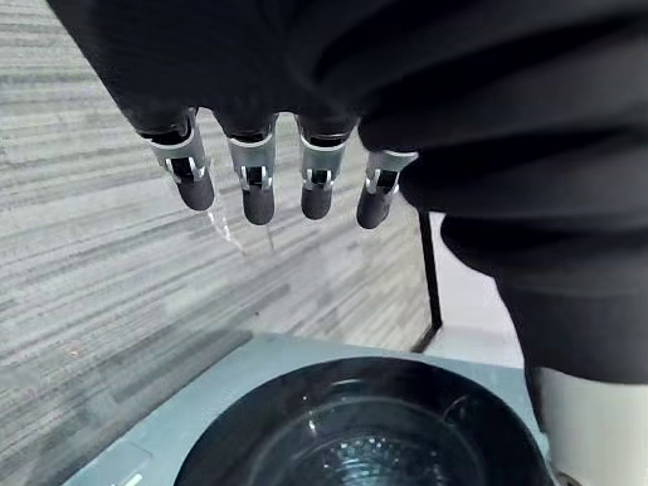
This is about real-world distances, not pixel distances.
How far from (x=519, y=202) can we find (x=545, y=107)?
0.57 inches

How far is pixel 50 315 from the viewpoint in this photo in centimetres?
56.5

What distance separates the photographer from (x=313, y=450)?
477mm

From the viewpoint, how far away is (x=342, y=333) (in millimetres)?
1114

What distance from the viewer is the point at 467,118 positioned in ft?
0.190

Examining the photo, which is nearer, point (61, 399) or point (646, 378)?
point (646, 378)

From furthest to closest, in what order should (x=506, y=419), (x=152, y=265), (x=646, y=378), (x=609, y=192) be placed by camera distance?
(x=152, y=265) > (x=506, y=419) > (x=646, y=378) > (x=609, y=192)

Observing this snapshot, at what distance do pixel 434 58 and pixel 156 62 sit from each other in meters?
0.056

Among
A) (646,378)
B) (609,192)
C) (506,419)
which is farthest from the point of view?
(506,419)

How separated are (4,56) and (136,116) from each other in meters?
0.607

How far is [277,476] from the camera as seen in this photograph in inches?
17.48

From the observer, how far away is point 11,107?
0.533 meters

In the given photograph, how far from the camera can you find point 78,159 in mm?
593

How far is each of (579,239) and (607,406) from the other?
0.176ft

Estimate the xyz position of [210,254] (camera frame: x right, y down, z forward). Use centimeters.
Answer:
(-22.8, 2.6, 77.6)

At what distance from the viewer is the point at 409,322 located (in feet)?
4.715

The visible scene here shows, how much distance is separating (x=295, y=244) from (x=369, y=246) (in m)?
0.329

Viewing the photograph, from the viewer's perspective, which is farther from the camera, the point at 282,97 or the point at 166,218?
the point at 166,218

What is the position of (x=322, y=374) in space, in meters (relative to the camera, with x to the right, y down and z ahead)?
(-0.001, 0.196, 0.557)

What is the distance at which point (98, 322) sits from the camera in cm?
61.6

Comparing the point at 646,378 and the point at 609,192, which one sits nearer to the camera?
the point at 609,192

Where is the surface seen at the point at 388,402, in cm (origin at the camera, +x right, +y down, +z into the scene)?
(8.9, 22.1, 51.5)

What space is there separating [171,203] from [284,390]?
0.400m
